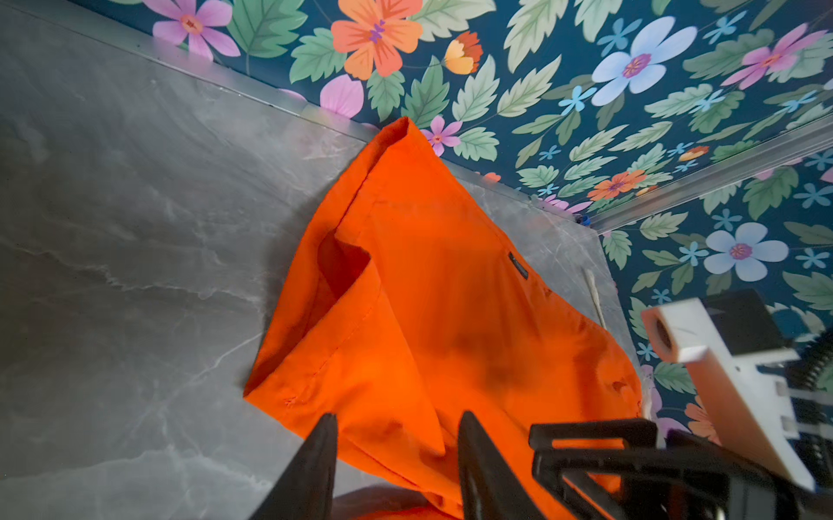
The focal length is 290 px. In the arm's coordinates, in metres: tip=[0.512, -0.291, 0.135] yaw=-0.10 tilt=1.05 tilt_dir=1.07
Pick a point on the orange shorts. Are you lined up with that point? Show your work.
Orange shorts: at (414, 331)
Where the gripper would land if it went straight down: (294, 426)
Gap right in the picture ≈ 0.095 m
Gap up in the picture ≈ 0.067 m
Picture right, in the arm's axes = (cos(yaw), sin(yaw)) = (cos(-0.10), sin(-0.10)) = (0.995, -0.100)
Picture up, in the arm's axes = (-sin(yaw), cos(yaw)) = (0.100, 0.995)
Move = gap right × picture right + gap up × picture up = 0.095 × (0.995, -0.100) + 0.067 × (0.100, 0.995) = (0.101, 0.057) m
Goal = tip + move = (0.512, -0.291) + (0.101, 0.057) = (0.613, -0.234) m
Length of the move = √(0.101² + 0.057²) = 0.116 m
Lined up (within 0.02 m)? 0.116 ≥ 0.02, so no
